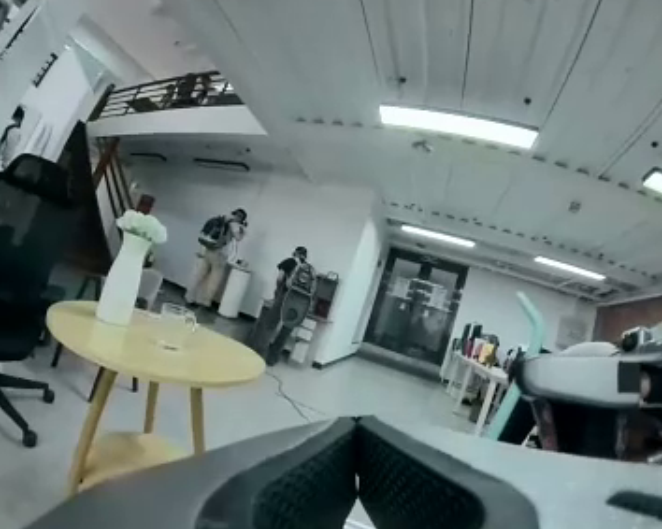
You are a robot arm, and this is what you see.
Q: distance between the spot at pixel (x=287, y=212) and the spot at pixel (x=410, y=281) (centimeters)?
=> Best guess: 289.6 centimeters.
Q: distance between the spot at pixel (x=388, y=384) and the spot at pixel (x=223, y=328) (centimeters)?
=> Best guess: 254.9 centimeters.
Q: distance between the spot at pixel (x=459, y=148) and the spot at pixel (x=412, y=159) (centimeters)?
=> Best guess: 65.2 centimeters.
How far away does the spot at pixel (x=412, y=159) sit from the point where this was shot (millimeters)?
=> Around 3284 millimeters.
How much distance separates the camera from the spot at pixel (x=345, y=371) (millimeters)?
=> Around 4177 millimeters.
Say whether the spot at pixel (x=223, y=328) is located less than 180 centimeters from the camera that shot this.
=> No.
